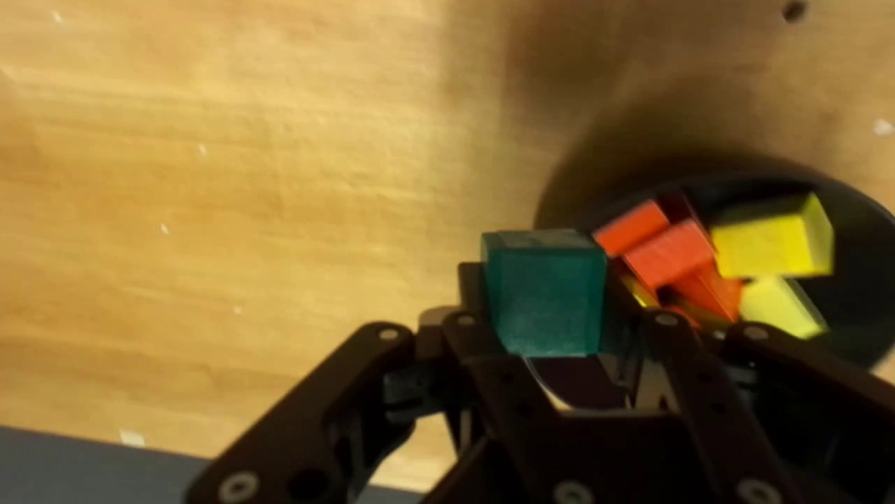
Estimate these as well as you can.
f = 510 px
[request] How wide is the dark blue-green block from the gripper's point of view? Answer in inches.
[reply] 1.3
